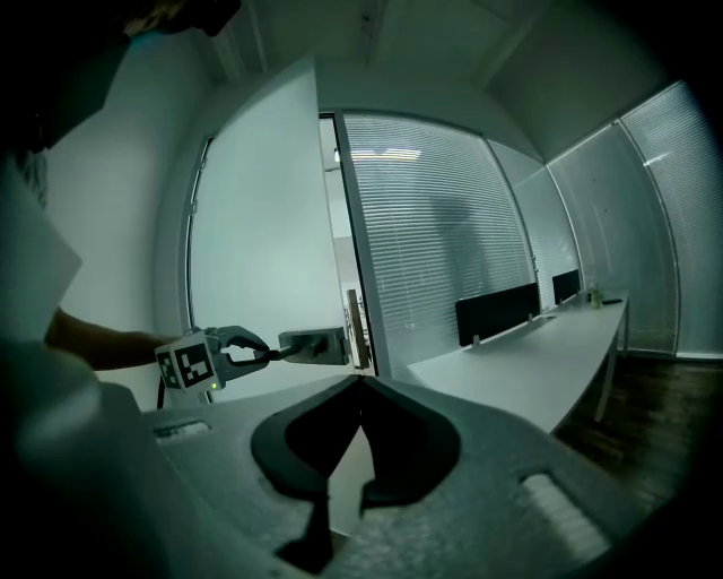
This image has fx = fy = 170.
- viewer distance to the surface at (429, 338): 78 cm.
- the surface at (508, 376) depth value: 44 cm.
- 3D distance between the surface at (429, 338) and the surface at (343, 150): 110 cm.
- est. distance the surface at (508, 376) to the surface at (260, 360): 74 cm.
- the surface at (260, 360) depth (from camera): 30 cm.
- straight-line distance the surface at (262, 346) to the surface at (441, 292): 79 cm.
- the surface at (441, 292) or the surface at (454, 141) in front: The surface at (441, 292).
